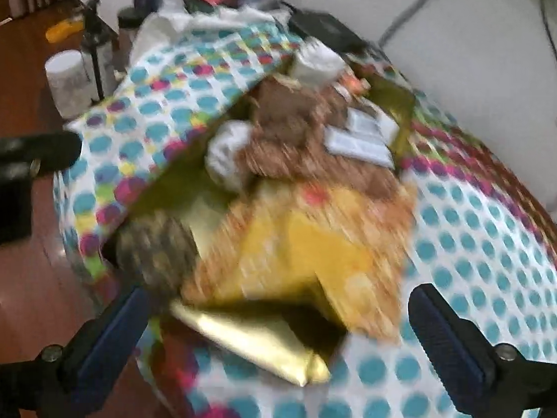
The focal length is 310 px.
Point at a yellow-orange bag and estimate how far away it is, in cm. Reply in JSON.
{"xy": [321, 253], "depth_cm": 17.4}
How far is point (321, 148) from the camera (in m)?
0.21
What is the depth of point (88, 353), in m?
0.06
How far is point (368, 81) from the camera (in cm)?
34.7
